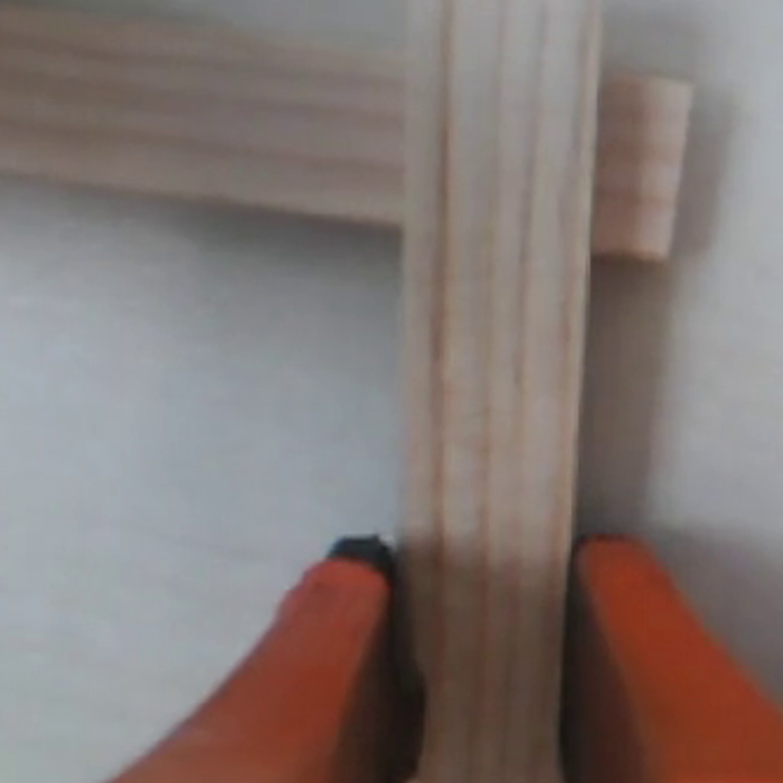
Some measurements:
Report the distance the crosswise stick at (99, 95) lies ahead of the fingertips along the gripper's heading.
approx. 0.7 centimeters

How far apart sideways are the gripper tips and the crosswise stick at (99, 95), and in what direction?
left: 3.6 centimeters

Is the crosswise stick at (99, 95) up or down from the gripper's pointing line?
up

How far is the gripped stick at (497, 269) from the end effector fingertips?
approx. 4.1 centimeters

